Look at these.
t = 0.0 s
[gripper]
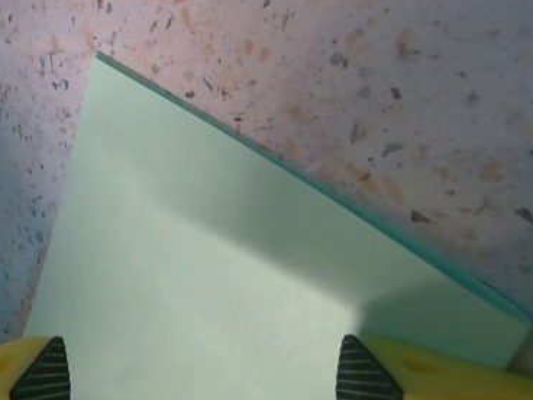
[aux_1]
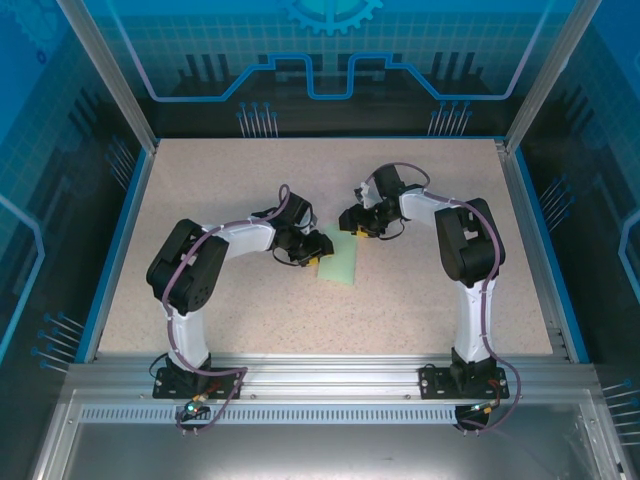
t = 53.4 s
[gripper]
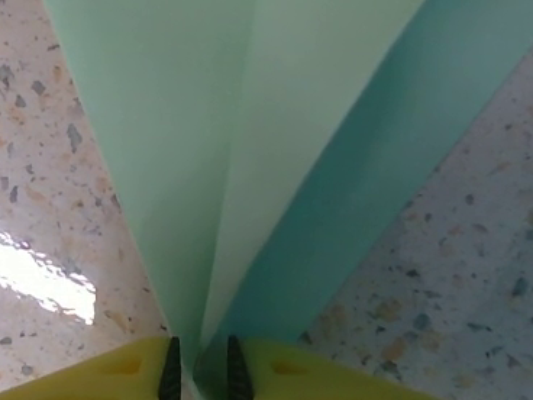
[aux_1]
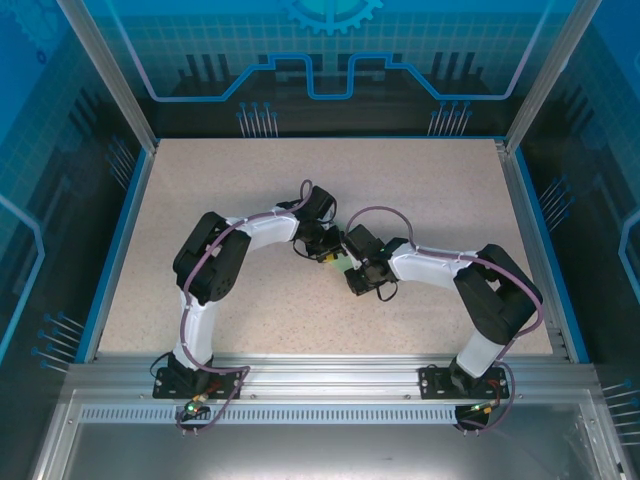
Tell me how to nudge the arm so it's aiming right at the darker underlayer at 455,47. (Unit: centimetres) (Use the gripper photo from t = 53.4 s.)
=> right by 3.7 cm, up by 5.0 cm
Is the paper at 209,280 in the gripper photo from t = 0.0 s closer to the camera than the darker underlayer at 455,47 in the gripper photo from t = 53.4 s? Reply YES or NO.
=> NO
